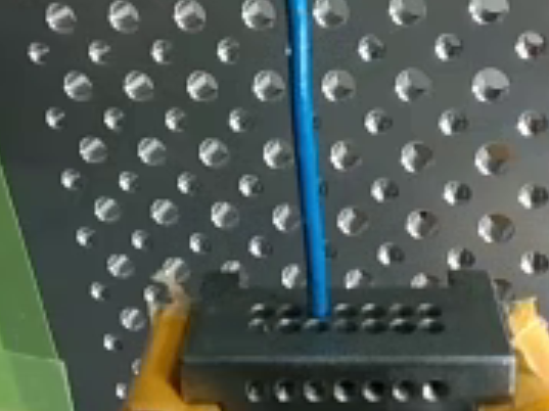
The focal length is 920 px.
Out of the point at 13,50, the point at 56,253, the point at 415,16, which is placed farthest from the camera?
the point at 56,253

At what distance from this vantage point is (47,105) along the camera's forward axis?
279 millimetres

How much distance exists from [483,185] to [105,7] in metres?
0.114

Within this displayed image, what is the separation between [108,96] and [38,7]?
0.101ft

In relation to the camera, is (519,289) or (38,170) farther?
(38,170)

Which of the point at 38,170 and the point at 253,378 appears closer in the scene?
the point at 253,378

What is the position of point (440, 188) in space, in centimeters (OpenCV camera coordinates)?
(4.5, -0.5, 24.6)

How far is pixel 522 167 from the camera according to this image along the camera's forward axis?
0.234m

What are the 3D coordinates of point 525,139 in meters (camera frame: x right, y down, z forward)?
(0.064, -0.017, 0.231)

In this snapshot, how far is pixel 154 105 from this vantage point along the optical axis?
0.873 feet

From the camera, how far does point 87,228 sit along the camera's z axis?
296mm

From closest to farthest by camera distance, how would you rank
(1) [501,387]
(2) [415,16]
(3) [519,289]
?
1. (1) [501,387]
2. (2) [415,16]
3. (3) [519,289]

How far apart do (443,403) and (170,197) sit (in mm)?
179

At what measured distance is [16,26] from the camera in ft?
0.888

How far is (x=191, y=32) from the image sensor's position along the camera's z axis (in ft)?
0.824

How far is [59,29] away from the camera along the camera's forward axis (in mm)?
266

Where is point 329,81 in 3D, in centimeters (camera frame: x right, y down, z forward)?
(1.5, -3.3, 24.4)

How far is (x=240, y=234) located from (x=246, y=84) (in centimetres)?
4.8

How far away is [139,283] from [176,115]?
0.062 m

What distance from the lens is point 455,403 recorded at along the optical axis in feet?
0.359

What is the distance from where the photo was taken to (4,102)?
0.935 ft

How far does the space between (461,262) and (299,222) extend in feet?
0.158
